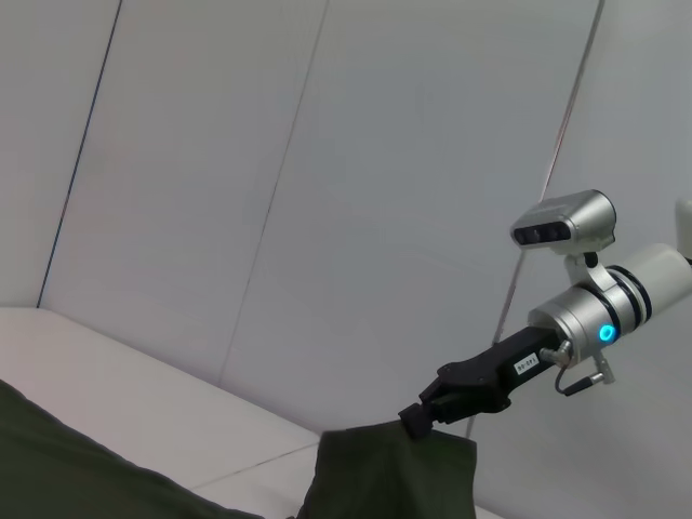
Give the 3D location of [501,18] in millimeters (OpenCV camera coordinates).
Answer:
(199, -301, 816)

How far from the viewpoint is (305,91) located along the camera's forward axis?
0.924 metres

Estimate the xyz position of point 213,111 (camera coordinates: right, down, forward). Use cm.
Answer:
(-18.7, -22.7, 98.7)

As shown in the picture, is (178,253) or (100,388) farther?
(178,253)

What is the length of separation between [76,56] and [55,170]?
179 millimetres

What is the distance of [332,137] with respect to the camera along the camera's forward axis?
35.57 inches

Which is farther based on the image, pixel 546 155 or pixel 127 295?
pixel 127 295

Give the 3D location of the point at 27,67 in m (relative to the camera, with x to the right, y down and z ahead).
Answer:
(-0.451, -0.285, 0.966)

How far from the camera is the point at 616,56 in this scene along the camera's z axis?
2.489ft

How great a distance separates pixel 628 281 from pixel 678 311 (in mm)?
210

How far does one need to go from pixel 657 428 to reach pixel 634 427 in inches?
0.93

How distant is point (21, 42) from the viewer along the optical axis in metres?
0.945

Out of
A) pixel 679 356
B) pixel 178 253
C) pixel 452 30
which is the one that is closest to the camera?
pixel 679 356

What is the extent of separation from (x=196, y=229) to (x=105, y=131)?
0.801ft

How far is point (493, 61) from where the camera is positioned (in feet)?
2.680

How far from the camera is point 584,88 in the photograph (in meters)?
0.771

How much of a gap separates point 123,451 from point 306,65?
56.0 centimetres

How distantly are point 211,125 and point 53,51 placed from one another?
260 millimetres

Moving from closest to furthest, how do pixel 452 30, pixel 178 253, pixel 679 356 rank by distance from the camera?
1. pixel 679 356
2. pixel 452 30
3. pixel 178 253

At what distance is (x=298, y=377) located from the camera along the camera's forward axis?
911 mm

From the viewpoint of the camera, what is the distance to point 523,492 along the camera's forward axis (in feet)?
2.552

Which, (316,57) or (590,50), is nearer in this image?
(590,50)

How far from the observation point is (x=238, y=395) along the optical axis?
95.1 cm
